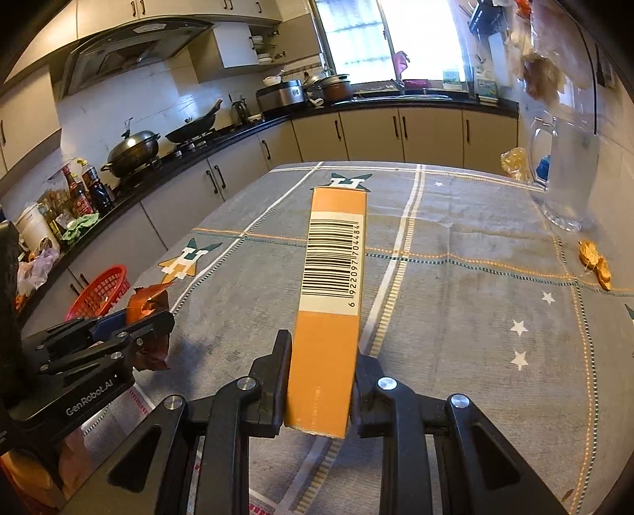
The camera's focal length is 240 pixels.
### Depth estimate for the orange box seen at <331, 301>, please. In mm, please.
88

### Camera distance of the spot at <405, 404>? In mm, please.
66

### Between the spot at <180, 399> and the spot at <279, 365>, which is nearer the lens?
spot at <180, 399>

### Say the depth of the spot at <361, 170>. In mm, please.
421

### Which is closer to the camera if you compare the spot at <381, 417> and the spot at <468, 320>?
spot at <381, 417>

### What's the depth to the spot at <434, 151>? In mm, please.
1128

